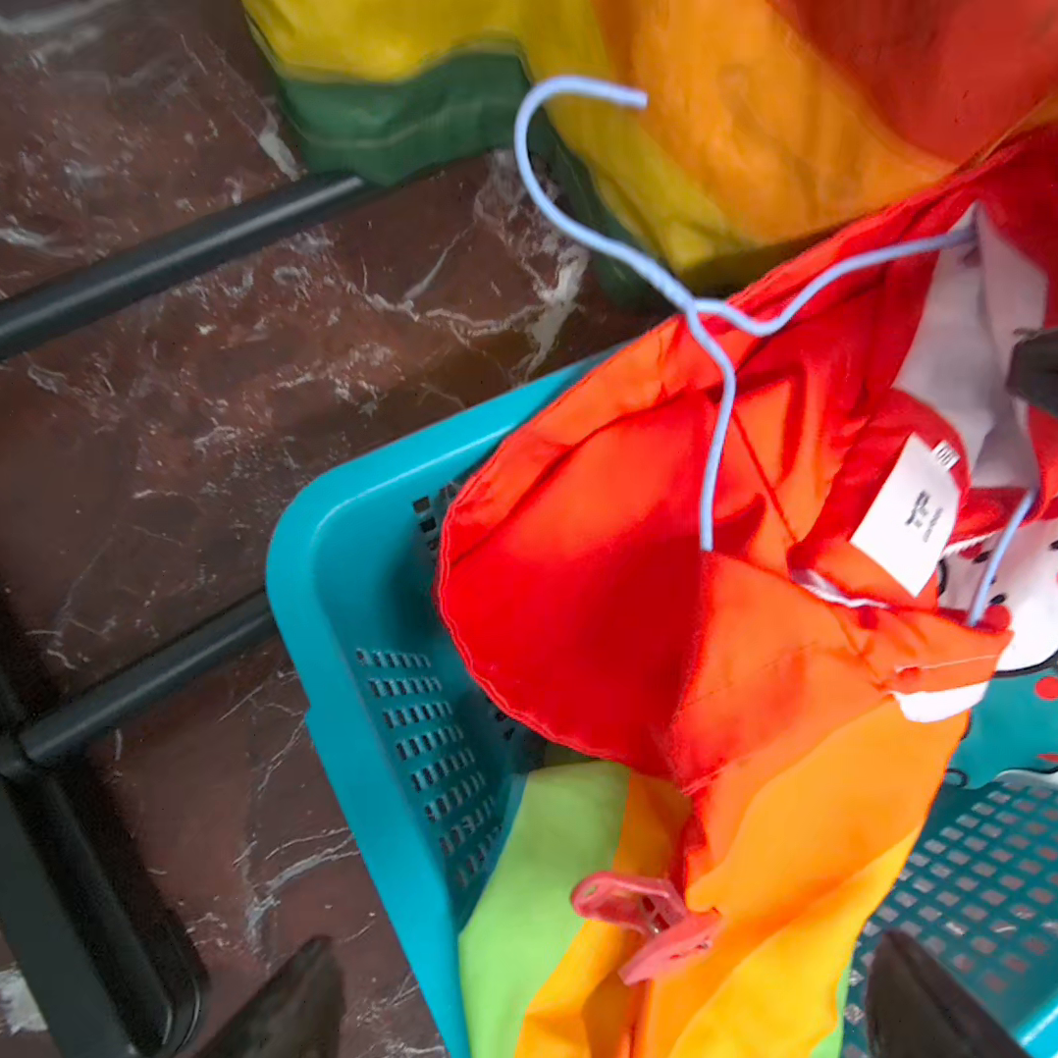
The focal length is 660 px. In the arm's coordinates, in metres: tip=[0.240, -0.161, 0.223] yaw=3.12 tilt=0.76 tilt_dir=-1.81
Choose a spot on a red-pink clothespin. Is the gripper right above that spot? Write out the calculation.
Red-pink clothespin: pixel (637, 901)
Spot straight below the gripper: (536, 868)
Error right in the picture: about 0.026 m
Error up in the picture: about -0.006 m
Picture right, in the arm's axes = (cos(yaw), sin(yaw)) = (cos(3.12), sin(3.12)) = (-1.000, 0.022)
Picture up, in the arm's axes = (-sin(yaw), cos(yaw)) = (-0.022, -1.000)
Move = error right * picture right + error up * picture up = 0.026 * (-1.000, 0.022) + (-0.006) * (-0.022, -1.000) = (-0.026, 0.007) m
Target = tip + move = (0.240, -0.161) + (-0.026, 0.007) = (0.214, -0.154) m
Length of the move = sqrt((-0.026)^2 + 0.007^2) = 0.027 m
Lined up (within 0.02 m)? 0.027 >= 0.02, so no
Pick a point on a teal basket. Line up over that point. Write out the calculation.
Teal basket: pixel (1049, 889)
Spot straight below the gripper: (536, 868)
Error right in the picture: about 0.205 m
Error up in the picture: about -0.017 m
Picture right, in the arm's axes = (cos(yaw), sin(yaw)) = (cos(3.12), sin(3.12)) = (-1.000, 0.022)
Picture up, in the arm's axes = (-sin(yaw), cos(yaw)) = (-0.022, -1.000)
Move = error right * picture right + error up * picture up = 0.205 * (-1.000, 0.022) + (-0.017) * (-0.022, -1.000) = (-0.205, 0.022) m
Target = tip + move = (0.240, -0.161) + (-0.205, 0.022) = (0.035, -0.139) m
Length of the move = sqrt((-0.205)^2 + 0.022^2) = 0.206 m
Already lined up (within 0.02 m)? 0.206 >= 0.02, so no
